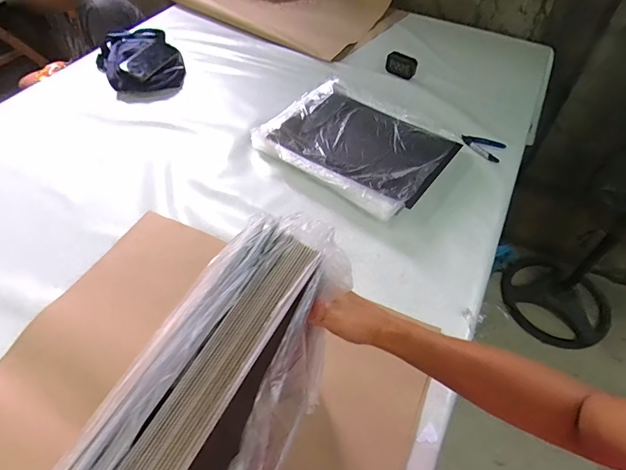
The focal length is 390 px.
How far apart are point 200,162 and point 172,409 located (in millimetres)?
798

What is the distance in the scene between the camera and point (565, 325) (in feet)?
5.484

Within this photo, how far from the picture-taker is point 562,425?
0.363 meters

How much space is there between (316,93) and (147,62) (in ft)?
1.652

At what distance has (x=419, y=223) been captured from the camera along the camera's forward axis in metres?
0.829

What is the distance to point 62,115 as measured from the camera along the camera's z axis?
108.6cm

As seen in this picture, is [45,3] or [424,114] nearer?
[424,114]

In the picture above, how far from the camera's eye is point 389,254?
793 millimetres

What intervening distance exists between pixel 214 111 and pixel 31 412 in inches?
31.11

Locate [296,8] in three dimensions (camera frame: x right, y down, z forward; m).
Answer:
(-0.062, -0.848, 1.481)

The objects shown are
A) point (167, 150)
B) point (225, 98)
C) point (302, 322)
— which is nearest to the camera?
point (302, 322)

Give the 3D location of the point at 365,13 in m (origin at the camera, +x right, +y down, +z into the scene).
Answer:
(0.185, -0.787, 1.404)

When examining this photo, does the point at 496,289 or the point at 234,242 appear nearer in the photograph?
the point at 234,242

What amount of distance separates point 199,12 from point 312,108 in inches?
34.26

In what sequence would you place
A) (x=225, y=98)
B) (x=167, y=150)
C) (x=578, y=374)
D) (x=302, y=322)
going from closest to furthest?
1. (x=302, y=322)
2. (x=167, y=150)
3. (x=225, y=98)
4. (x=578, y=374)

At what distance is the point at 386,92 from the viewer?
120.9 cm

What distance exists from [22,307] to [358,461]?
64.4 centimetres

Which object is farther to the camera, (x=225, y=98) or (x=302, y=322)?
(x=225, y=98)

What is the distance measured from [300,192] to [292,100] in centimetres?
32.1

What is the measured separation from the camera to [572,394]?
1.184 ft

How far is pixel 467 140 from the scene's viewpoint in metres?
0.987

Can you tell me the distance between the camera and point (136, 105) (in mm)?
1092

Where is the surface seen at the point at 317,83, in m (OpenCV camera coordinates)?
(0.012, -0.405, 1.058)
